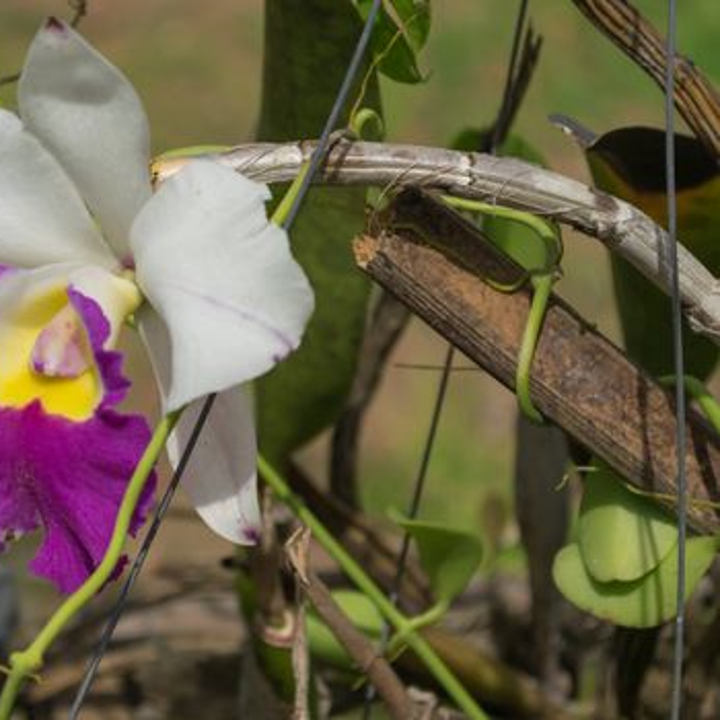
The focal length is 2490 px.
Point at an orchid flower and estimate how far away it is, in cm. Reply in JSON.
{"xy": [40, 309], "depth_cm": 63.8}
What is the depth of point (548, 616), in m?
0.950
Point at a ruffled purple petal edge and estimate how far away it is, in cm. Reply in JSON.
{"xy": [27, 451], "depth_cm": 62.3}
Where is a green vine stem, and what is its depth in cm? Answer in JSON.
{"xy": [540, 293], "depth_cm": 66.0}
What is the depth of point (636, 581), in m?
0.707
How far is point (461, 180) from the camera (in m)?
0.648
